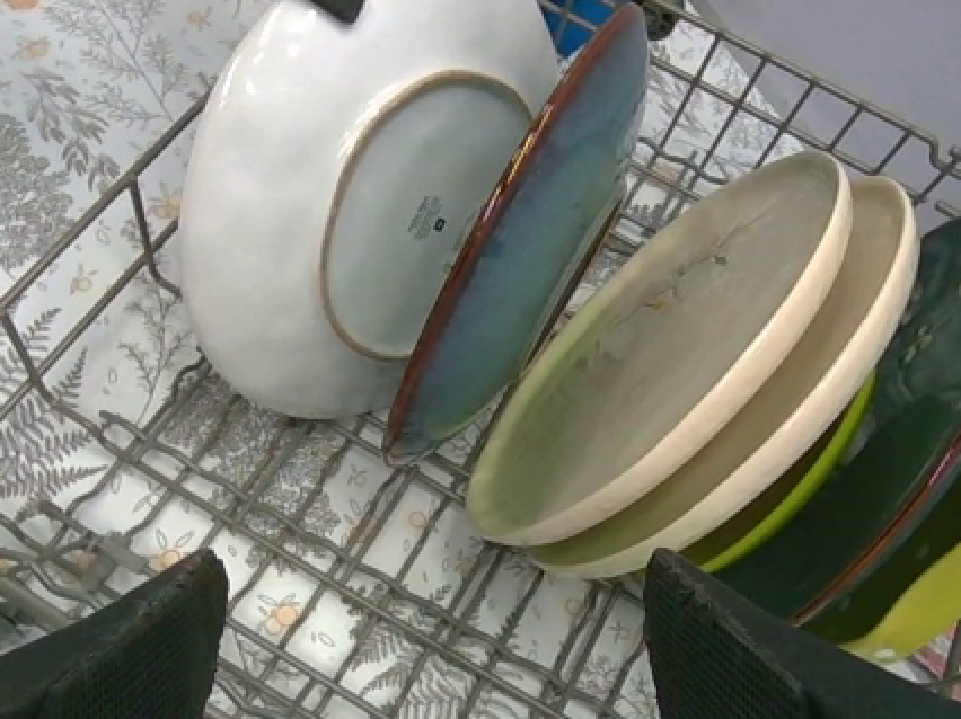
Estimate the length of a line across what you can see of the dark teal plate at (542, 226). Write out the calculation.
Real span ≈ 18.4 cm
Opposite edges: (407, 461), (647, 42)
Apparent span = √((647 − 407)² + (461 − 42)²) = 483 px
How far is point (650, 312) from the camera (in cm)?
40.4
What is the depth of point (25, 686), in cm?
8.8
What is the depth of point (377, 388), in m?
0.390
